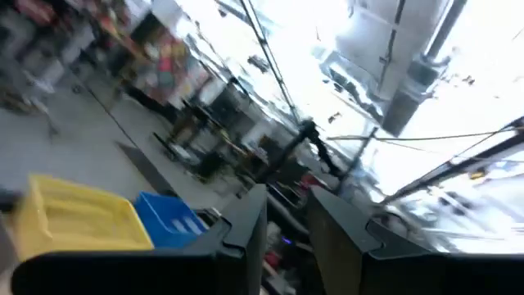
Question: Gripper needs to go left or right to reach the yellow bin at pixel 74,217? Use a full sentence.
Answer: From the hand's current position, the yellow bin at pixel 74,217 is to the left.

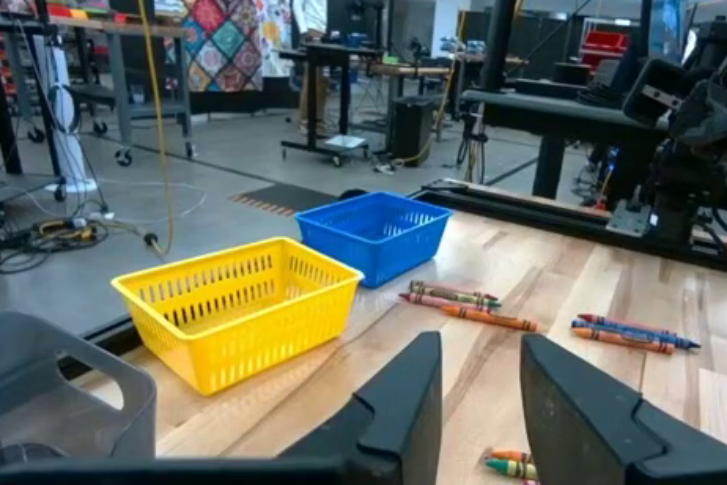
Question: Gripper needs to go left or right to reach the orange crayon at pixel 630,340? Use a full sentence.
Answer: From the hand's current position, the orange crayon at pixel 630,340 is to the right.

